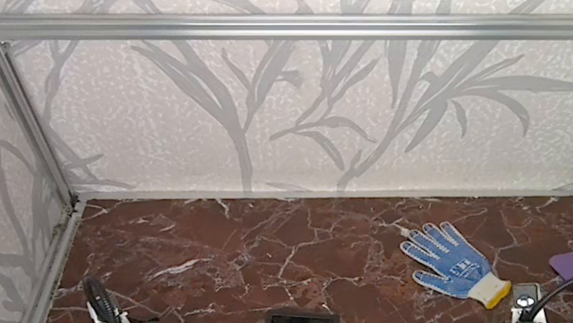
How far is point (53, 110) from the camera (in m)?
1.108
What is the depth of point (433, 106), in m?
1.118
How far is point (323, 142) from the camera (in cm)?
118.5
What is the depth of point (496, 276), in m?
1.105
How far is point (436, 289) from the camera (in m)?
1.086
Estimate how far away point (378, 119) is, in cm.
114.4
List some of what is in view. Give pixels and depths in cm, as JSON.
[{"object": "blue dotted work glove", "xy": [459, 272], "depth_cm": 110.7}]
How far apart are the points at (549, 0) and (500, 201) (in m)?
0.419
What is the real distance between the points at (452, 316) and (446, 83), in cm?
43.2
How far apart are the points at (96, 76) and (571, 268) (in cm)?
95.2
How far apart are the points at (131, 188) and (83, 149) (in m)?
0.129
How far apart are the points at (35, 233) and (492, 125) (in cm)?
93.9
